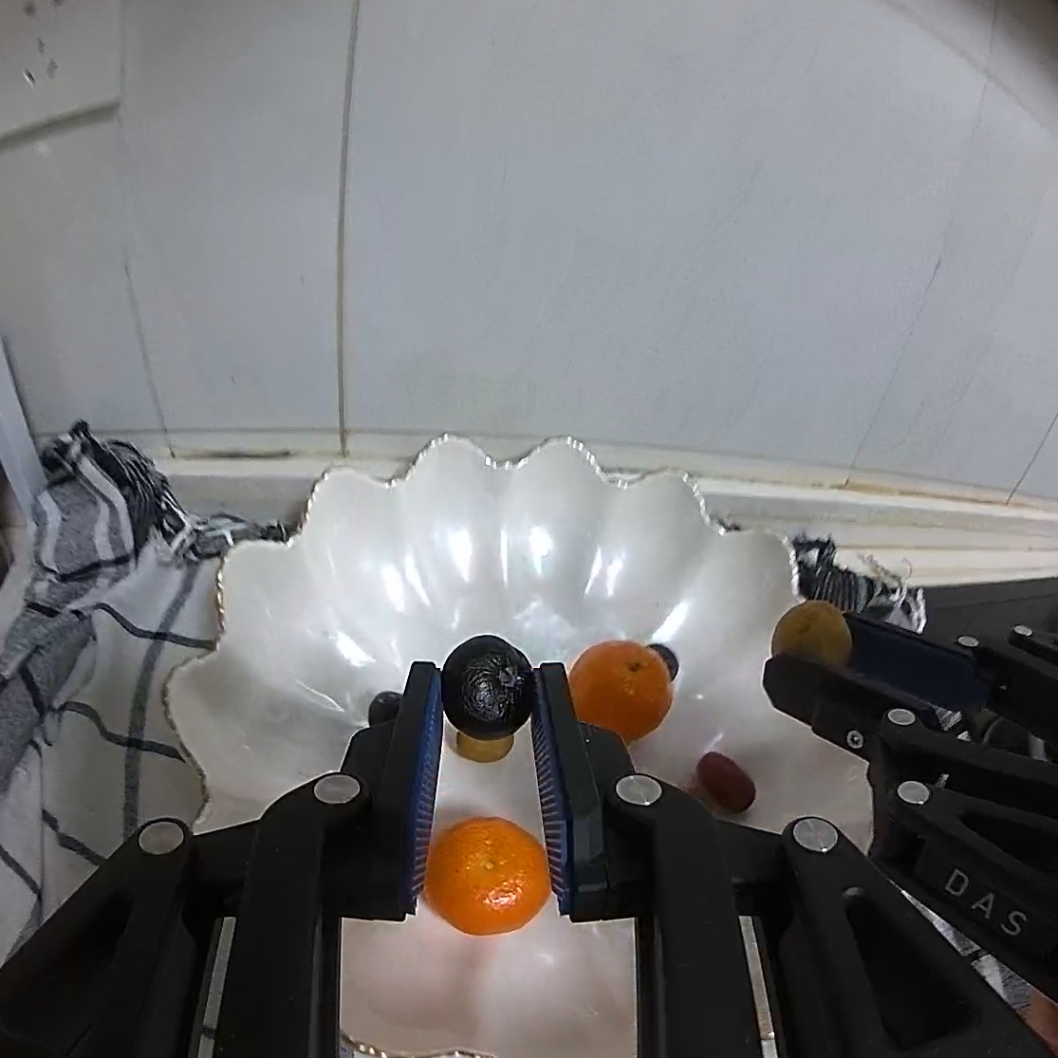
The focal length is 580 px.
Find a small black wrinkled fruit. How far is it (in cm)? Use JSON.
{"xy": [484, 680], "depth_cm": 11.9}
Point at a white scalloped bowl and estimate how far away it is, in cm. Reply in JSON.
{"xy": [552, 556], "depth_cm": 30.4}
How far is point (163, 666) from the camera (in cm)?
25.2
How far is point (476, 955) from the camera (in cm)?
16.9
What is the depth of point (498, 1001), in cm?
15.5
